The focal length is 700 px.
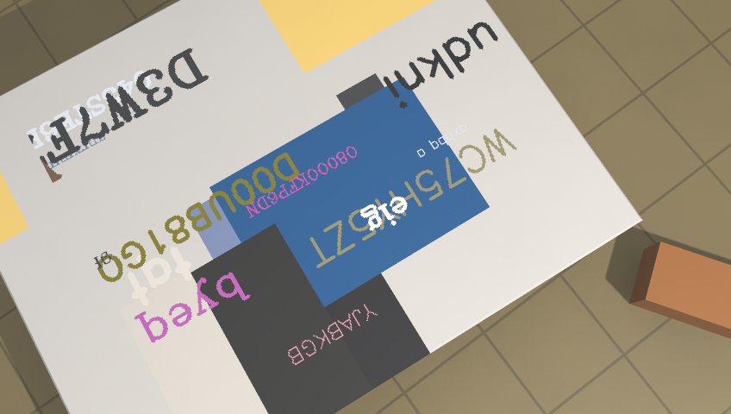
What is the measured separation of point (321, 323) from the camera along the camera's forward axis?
0.239 m

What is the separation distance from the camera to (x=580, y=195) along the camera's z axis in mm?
249

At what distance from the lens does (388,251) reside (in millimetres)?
245

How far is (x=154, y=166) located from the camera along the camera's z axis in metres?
0.252

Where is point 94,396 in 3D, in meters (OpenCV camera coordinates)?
(-0.091, 0.064, 0.234)

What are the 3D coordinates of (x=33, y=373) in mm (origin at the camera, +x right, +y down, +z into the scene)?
(-140, 71, 294)

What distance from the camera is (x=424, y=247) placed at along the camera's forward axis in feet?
0.804

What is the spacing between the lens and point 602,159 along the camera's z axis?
315 millimetres

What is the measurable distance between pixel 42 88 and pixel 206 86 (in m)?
0.061

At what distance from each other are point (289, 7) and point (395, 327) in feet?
0.417

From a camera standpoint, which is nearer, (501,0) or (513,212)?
(513,212)

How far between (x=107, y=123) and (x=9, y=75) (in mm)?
104

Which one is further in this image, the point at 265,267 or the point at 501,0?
the point at 501,0

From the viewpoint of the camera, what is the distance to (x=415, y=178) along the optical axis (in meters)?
0.251

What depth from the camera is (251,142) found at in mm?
254

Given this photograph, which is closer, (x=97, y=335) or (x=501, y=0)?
(x=97, y=335)

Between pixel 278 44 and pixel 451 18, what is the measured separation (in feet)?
0.217

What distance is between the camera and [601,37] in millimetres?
329

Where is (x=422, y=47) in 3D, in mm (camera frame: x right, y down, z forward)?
(22, -60, 263)

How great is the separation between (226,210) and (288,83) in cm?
5.3

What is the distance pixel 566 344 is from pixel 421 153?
11.1cm
